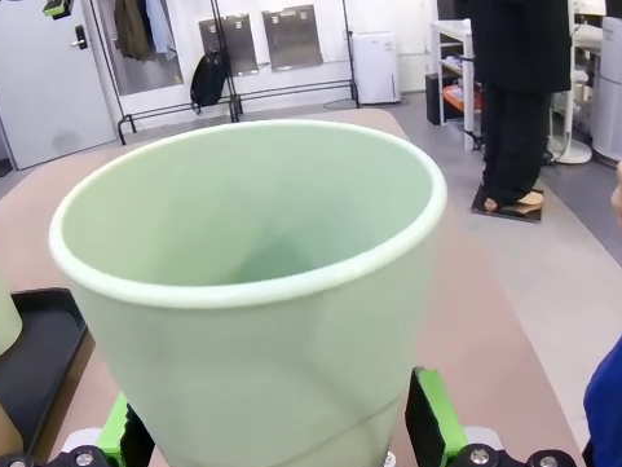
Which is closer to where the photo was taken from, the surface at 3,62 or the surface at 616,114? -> the surface at 616,114
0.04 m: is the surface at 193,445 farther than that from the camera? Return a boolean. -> true
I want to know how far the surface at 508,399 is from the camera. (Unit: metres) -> ~0.22 m
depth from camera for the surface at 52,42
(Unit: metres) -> ~3.30 m
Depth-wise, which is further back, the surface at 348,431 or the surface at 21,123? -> the surface at 21,123
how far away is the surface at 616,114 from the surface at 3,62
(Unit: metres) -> ~4.61 m
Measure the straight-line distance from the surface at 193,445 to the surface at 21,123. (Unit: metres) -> ~4.47 m
